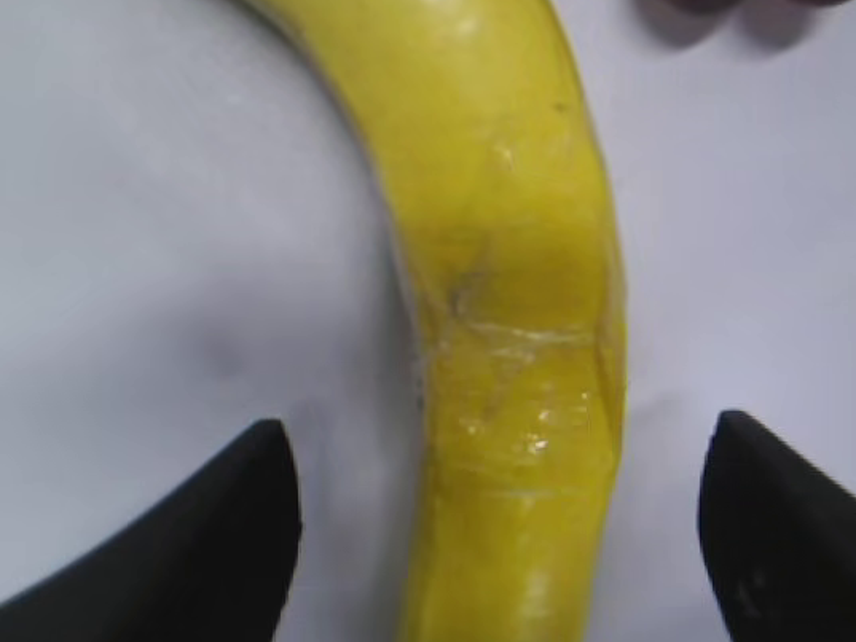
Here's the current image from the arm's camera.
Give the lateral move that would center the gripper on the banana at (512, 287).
Should be 0.1 cm right.
